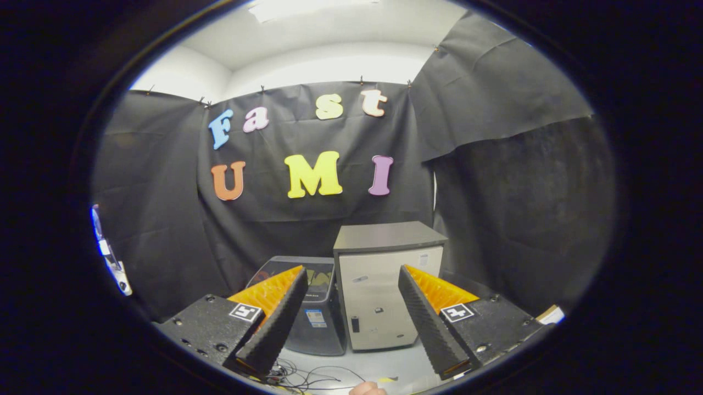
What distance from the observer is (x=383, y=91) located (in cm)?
111.6

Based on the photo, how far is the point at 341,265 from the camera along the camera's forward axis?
1.732ft

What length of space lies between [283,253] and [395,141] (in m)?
1.187

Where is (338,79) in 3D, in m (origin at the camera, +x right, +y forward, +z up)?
(-0.143, 1.085, 1.093)

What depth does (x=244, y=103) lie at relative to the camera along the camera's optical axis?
3.370ft

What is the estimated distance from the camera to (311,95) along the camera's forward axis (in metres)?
1.078

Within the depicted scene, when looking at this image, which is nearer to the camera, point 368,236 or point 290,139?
point 368,236

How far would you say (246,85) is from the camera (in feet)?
3.319

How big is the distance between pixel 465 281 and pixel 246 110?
212.3 centimetres

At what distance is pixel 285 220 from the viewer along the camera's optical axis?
1110 mm

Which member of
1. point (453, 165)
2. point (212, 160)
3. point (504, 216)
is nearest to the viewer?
point (504, 216)

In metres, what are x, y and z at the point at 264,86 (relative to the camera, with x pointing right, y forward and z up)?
(-0.772, 1.032, 1.084)

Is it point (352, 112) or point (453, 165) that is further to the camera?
point (352, 112)

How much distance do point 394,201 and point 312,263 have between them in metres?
0.681

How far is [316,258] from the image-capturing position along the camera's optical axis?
0.854 meters

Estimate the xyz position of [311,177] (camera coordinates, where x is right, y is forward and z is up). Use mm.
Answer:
(-291, 1102, 158)

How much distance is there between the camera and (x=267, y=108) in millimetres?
1054

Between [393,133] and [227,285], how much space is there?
1.948 metres

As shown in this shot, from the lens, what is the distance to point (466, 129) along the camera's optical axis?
2.103ft

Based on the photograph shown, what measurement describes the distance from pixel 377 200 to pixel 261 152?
899 mm

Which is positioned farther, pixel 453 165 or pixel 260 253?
pixel 260 253

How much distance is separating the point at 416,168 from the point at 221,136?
153.8 centimetres

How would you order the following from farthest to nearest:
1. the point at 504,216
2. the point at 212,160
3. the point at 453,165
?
1. the point at 212,160
2. the point at 453,165
3. the point at 504,216
